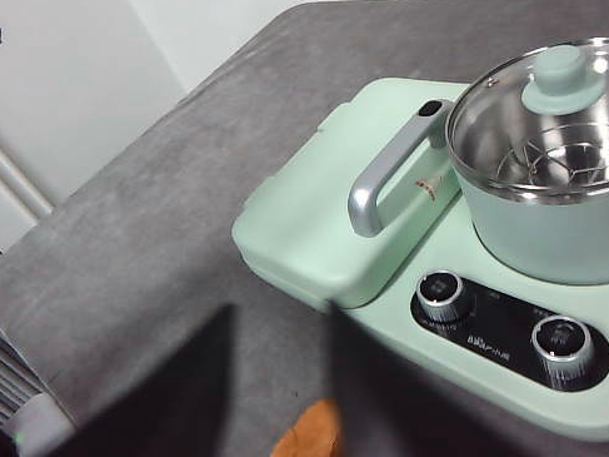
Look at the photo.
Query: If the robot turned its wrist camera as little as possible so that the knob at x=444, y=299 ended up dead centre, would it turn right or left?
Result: Right
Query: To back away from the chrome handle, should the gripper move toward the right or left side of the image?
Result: Left
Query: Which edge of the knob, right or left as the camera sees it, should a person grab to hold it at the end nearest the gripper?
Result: Left
